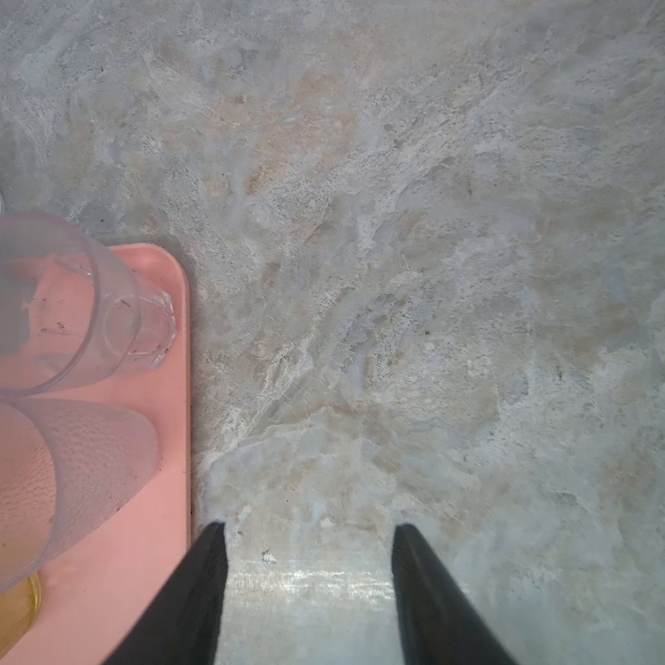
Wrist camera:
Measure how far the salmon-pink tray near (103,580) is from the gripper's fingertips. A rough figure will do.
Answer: approx. 233 mm
